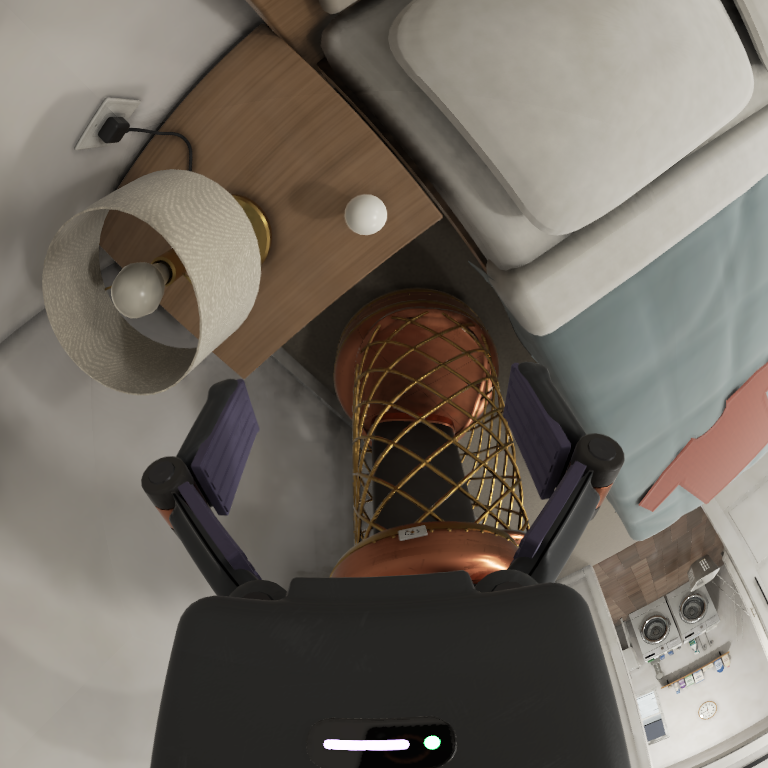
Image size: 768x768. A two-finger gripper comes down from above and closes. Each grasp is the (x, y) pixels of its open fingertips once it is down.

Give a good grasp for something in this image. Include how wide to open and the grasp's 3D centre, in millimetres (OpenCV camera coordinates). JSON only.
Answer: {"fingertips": [[337, 211], [393, 215]], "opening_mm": 78, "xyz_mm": [-26, -239, 484]}

